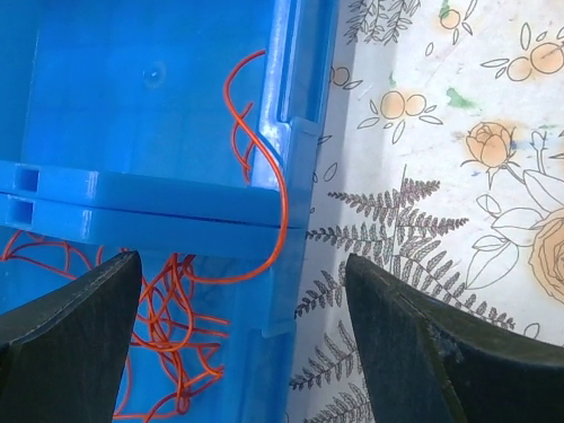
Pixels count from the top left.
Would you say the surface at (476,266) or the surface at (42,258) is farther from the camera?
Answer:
The surface at (42,258) sits farther back.
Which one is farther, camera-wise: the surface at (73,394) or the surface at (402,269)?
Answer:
Looks like the surface at (402,269).
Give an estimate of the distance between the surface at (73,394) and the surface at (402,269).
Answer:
That's roughly 14.8 cm.
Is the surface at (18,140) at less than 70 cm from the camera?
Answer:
yes
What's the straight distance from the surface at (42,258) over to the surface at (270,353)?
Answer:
Estimated: 19.1 cm.
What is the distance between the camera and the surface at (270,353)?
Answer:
17.8 cm or so.
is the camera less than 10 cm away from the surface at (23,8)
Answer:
no
